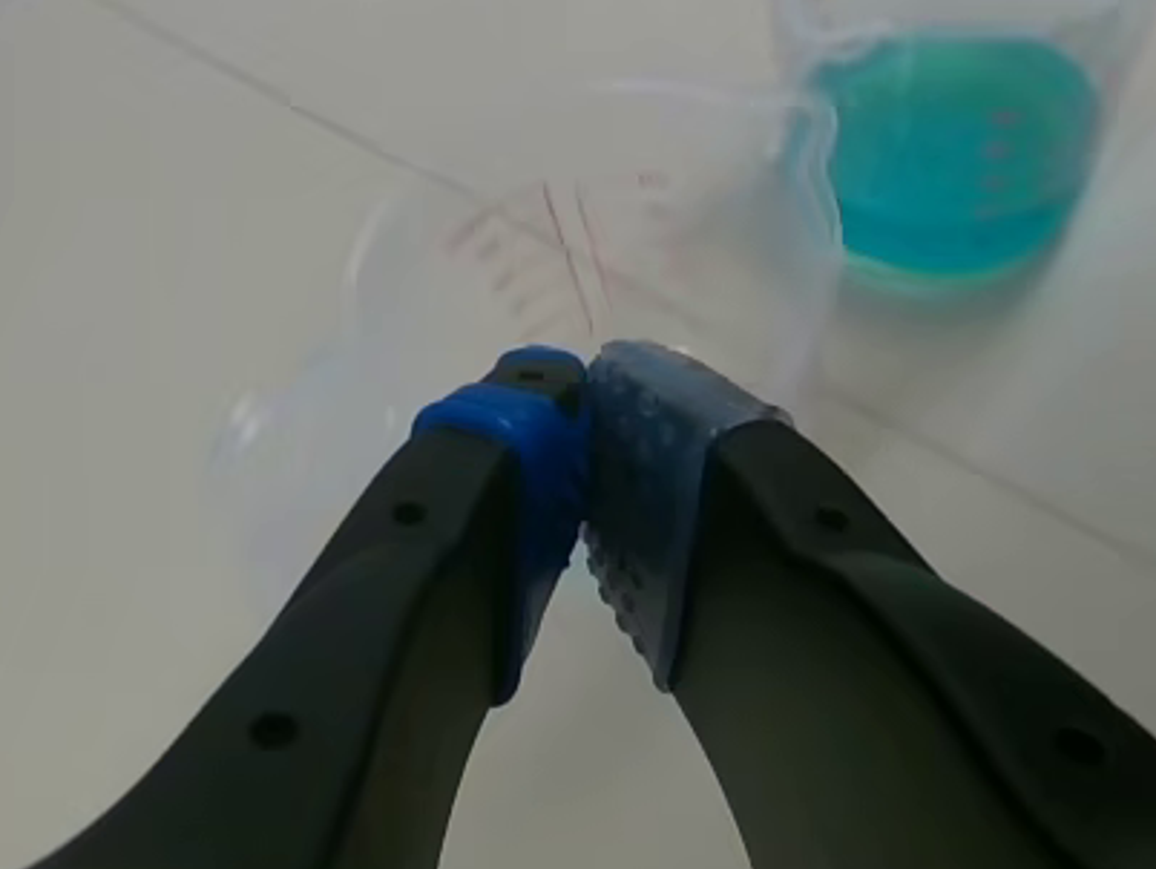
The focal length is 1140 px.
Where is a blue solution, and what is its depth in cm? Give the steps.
Position in the image: (964, 151)
Edges: (835, 156), (1091, 156)
Apparent span = 1091 - 835 = 256 px
True span ≈ 6.3 cm
Depth = focal length × true span / apparent span = 1140 × 6.3 / 256 = 28.1 cm
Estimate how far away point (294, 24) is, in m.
0.422
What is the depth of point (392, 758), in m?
0.066
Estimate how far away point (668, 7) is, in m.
0.381
